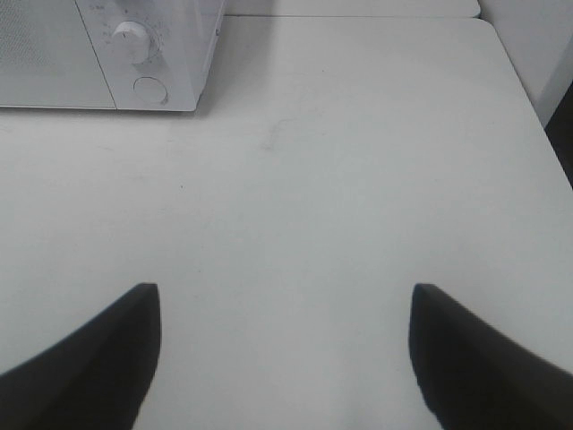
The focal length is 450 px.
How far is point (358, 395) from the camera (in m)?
0.328
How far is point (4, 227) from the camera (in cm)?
43.3
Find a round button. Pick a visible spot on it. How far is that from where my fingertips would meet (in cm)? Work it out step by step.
Where the fingertips would meet: at (287, 314), depth ≈ 12.0 cm
Round button: at (149, 90), depth ≈ 49.5 cm
Ahead = object depth − fingertip depth = 49.5 − 12.0 = 37.5 cm
Right of the fingertips ≈ -15.1 cm
Down from the fingertips ≈ -15.0 cm
Straight-line distance = √(ahead² + right² + down²) = √(37.5² + (-15.1)² + (-15.0)²) = 43.1 cm
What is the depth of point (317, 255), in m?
0.407
